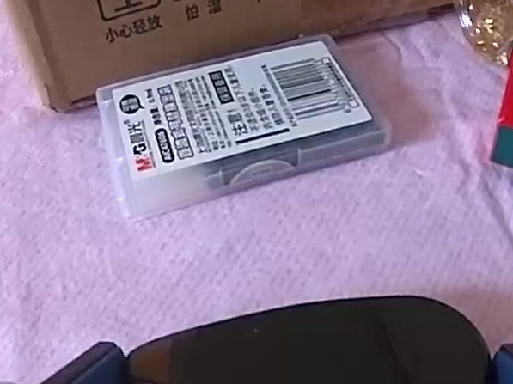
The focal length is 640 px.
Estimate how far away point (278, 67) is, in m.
0.219
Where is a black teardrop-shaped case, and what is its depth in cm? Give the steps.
Pixel: (386, 374)
Opposite edges: (130, 372), (489, 372)
Apparent size = 489 - 130 = 359 px
Real size: about 8.2 cm
Distance from the camera = focal length * real size / apparent size = 640 * 8.2 / 359 = 14.6 cm
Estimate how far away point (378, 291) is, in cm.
17.4
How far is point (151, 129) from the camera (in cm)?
19.9
